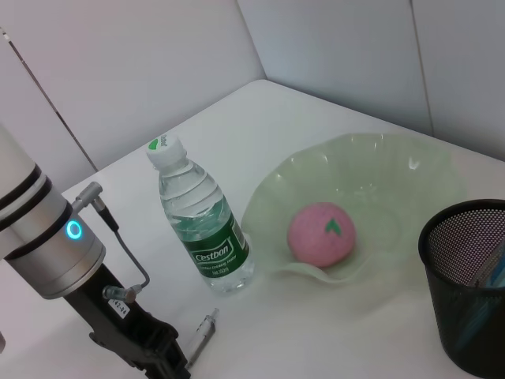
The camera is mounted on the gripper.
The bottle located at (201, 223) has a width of six centimetres.
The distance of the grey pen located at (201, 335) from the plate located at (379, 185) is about twenty-five centimetres.
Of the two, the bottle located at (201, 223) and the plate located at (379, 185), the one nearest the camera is the bottle.
